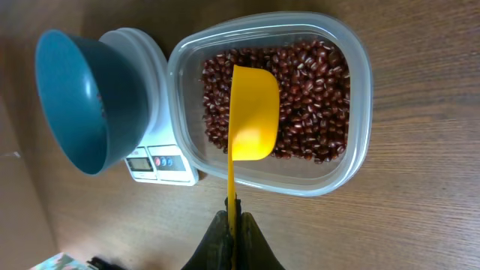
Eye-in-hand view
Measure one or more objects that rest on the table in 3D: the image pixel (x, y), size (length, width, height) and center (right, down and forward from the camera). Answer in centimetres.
1. clear plastic container: [295, 176]; [15.9, 12.0, 7.6]; [2.5, -2.8, 20.4] cm

